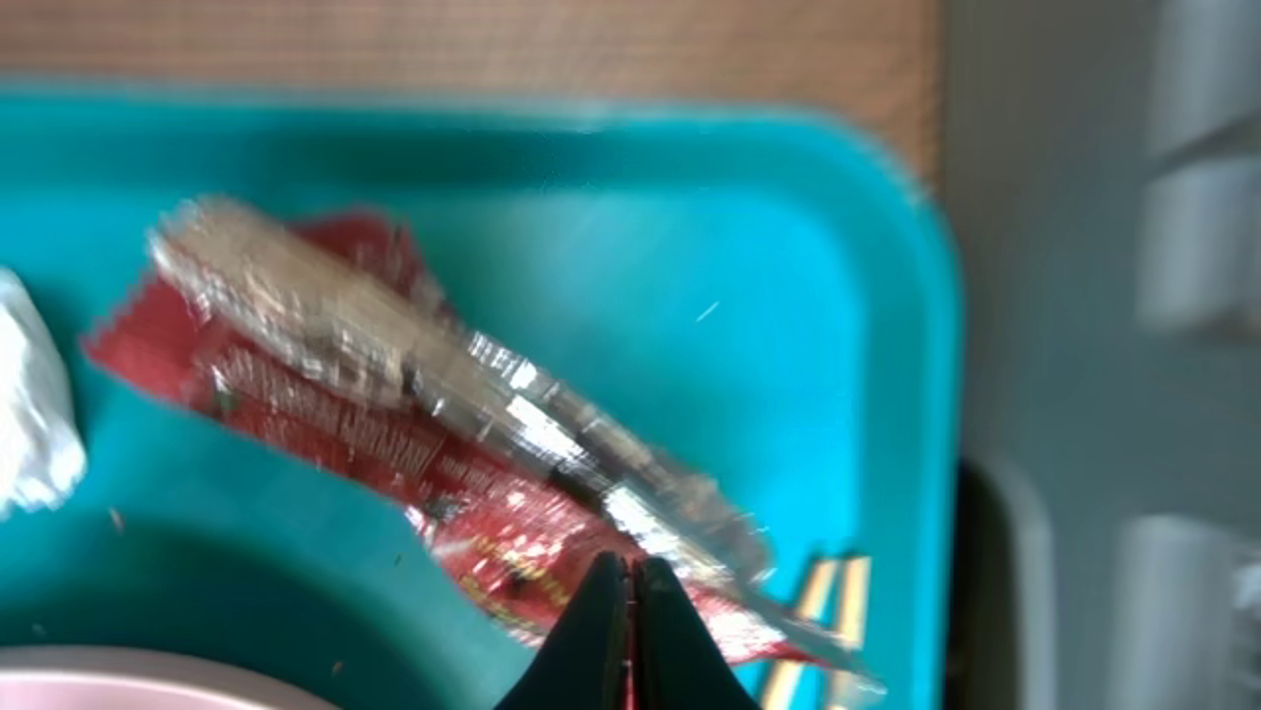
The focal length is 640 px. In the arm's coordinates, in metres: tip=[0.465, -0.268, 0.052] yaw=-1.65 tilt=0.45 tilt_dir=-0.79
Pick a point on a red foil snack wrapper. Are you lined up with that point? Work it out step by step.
Red foil snack wrapper: pixel (515, 539)
Where the gripper would land: (592, 533)
Offset right in the picture ~ -0.014 m
Offset up in the picture ~ -0.001 m
Picture right, in the arm's axes = (cos(yaw), sin(yaw)) = (cos(-1.65), sin(-1.65)) = (-0.079, -0.997)
Picture up, in the arm's axes = (-sin(yaw), cos(yaw)) = (0.997, -0.079)
Move = offset right * picture right + offset up * picture up = -0.014 * (-0.079, -0.997) + (-0.001) * (0.997, -0.079) = (0.000, 0.014) m
Target = tip + move = (0.465, -0.268) + (0.000, 0.014) = (0.465, -0.254) m
Distance to move = sqrt(0.000**2 + 0.014**2) = 0.014 m
Lined up (within 0.02 m)? 0.014 < 0.02, so yes
